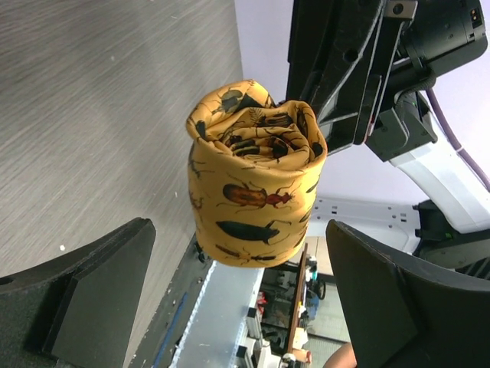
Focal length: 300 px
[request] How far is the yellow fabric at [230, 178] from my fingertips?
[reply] Close to 4.0cm.
